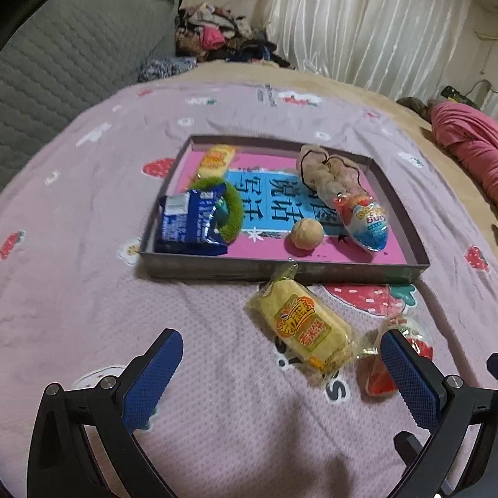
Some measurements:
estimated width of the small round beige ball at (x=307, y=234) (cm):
3.2
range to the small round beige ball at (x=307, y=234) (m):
0.231
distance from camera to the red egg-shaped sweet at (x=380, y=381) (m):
0.151
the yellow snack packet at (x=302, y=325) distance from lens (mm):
171
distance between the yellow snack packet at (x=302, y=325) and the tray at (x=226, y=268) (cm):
8.2
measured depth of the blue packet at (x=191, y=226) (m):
0.194
